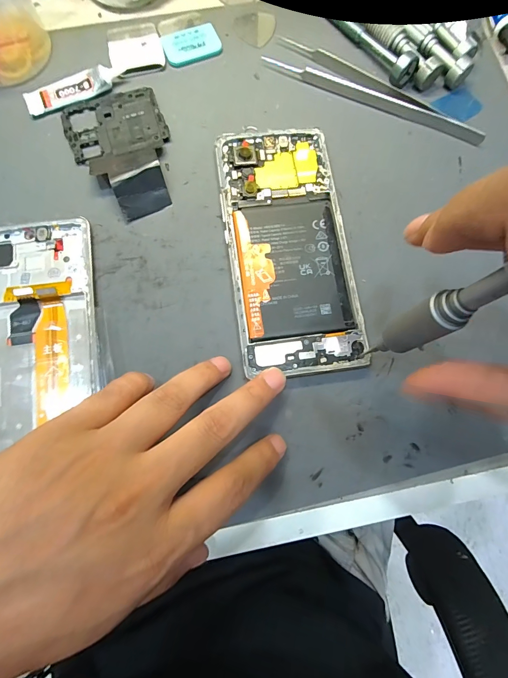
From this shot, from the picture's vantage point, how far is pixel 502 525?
3.048 feet

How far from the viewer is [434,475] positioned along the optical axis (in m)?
0.180

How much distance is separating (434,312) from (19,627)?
164 millimetres

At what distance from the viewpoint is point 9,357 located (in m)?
0.185

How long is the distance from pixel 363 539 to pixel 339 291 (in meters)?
0.340

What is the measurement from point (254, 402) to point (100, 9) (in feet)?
1.031

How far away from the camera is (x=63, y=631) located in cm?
10.3

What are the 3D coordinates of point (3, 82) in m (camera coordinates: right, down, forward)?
(-0.171, -0.175, 0.223)

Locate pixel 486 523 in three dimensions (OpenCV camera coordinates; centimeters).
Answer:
(65.8, 52.2, 92.7)

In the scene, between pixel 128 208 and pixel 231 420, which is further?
pixel 128 208

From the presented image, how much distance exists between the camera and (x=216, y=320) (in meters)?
0.194

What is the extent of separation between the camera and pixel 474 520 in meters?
0.930

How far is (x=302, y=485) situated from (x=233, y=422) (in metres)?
0.061

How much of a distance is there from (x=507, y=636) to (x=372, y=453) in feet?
1.017

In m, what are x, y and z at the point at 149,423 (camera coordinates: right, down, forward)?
(-0.043, 0.035, 0.136)

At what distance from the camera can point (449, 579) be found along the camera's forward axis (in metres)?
0.344

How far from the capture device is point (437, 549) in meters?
0.367

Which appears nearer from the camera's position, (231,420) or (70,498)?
(70,498)

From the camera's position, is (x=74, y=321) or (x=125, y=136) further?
(x=125, y=136)

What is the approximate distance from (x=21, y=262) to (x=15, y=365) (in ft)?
0.201

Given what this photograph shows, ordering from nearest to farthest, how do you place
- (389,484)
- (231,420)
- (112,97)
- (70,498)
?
(70,498), (231,420), (389,484), (112,97)

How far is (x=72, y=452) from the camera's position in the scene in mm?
118

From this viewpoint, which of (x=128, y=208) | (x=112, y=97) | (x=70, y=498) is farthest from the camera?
(x=112, y=97)
